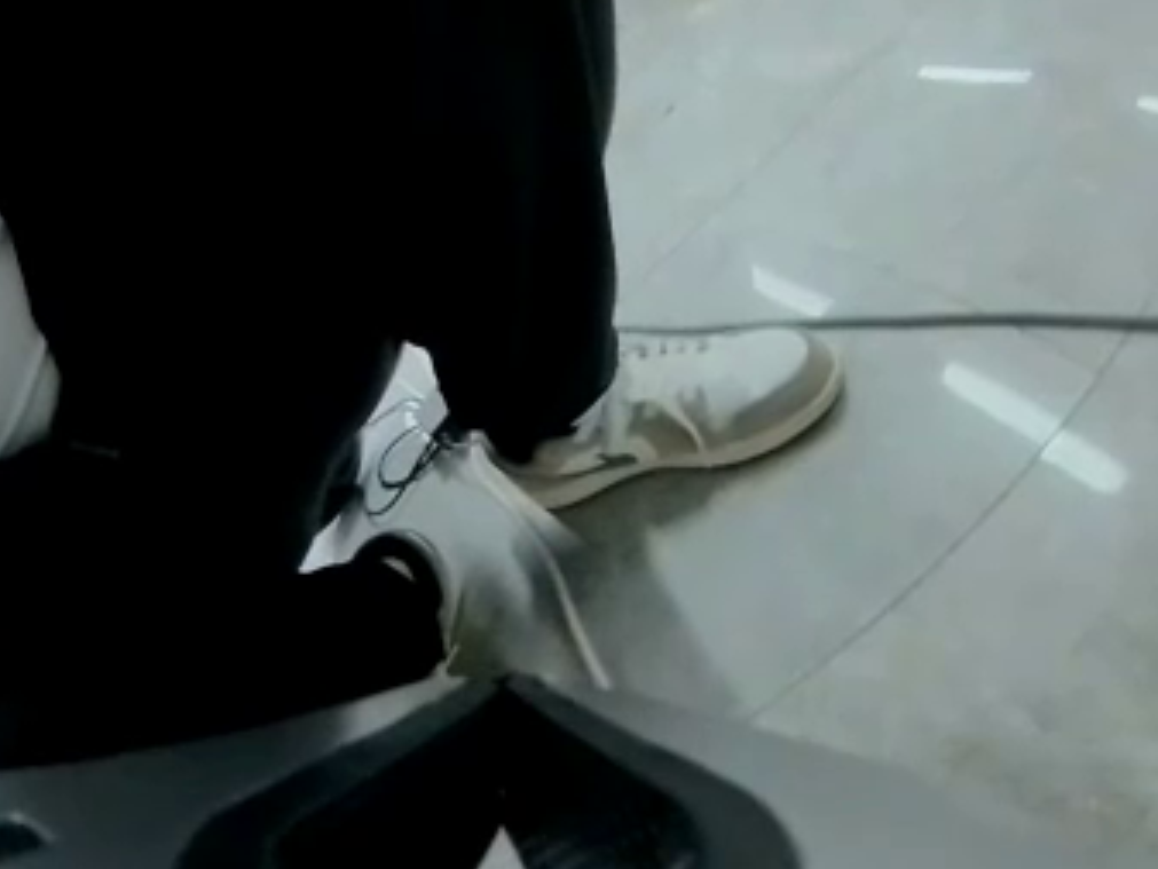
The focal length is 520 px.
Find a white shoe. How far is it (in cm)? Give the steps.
Pixel: (695, 407)
Opposite edges: (540, 443), (840, 367)
Size in pixels = sqrt((840 - 540)**2 + (443 - 367)**2) = 309 px
Physical size ~ 21.0 cm
Depth = focal length * physical size / size in pixels = 520 * 21.0 / 309 = 35.3 cm
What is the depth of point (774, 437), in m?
0.31
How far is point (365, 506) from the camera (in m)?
0.68
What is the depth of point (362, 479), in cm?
73.8
